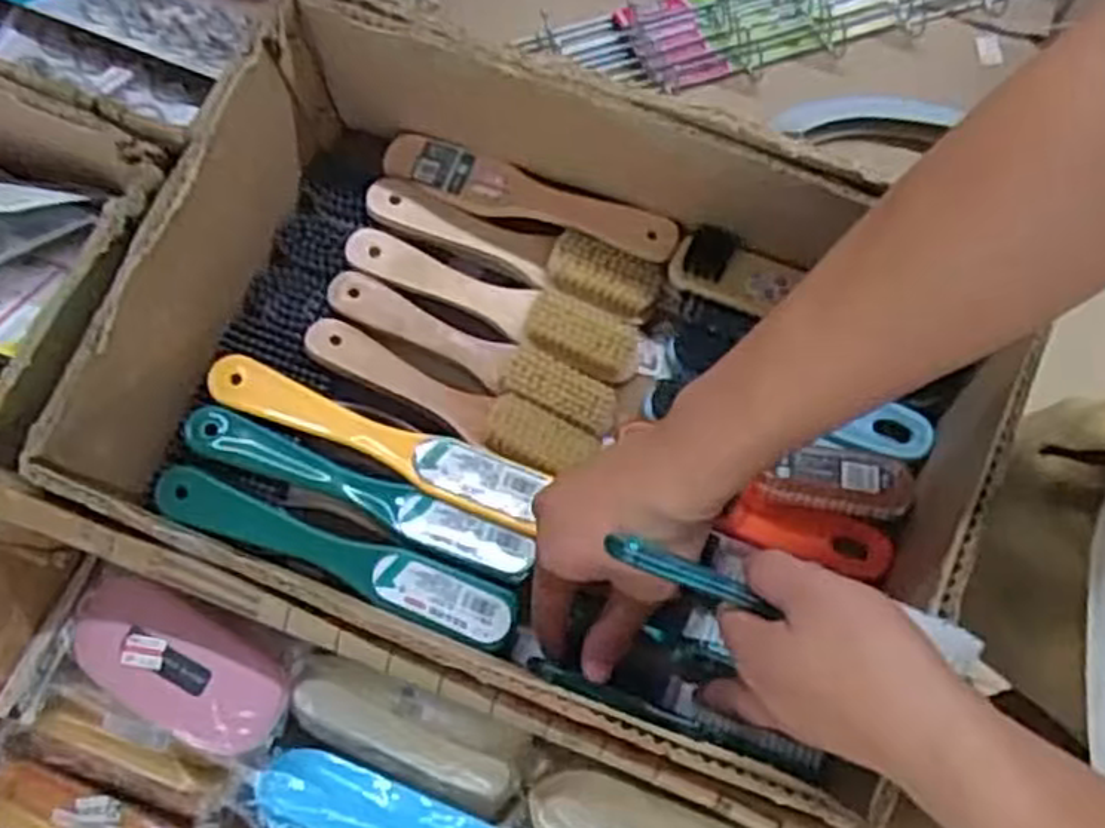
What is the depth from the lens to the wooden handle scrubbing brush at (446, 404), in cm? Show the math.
Edge pixels: (304, 335), (586, 458)
Physical size parallel to the image plane ~ 18.7 cm
Size in the image = sqrt((586 - 304)**2 + (458 - 335)**2) = 308 px
Focal length ~ 1000 px
Depth = focal length * physical size / size in the image = 1000 * 18.7 / 308 = 60.7 cm
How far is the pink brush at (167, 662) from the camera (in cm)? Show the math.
Edge pixels: (77, 606), (279, 722)
Physical size parallel to the image plane ~ 12.5 cm
Size in the image = sqrt((279 - 77)**2 + (722 - 606)**2) = 233 px
Depth = focal length * physical size / size in the image = 1000 * 12.5 / 233 = 53.6 cm
